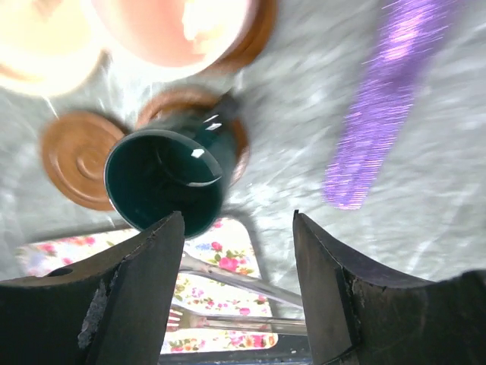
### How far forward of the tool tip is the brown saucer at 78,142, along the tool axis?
13.6 centimetres.

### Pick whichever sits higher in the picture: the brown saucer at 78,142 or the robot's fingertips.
The brown saucer at 78,142.

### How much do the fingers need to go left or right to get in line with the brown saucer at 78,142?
Left by 16.6 centimetres.

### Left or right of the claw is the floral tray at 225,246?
Left.

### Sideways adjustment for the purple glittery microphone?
Right by 11.6 centimetres.

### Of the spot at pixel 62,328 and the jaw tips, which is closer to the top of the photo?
The jaw tips.

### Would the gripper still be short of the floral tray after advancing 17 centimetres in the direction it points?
No.

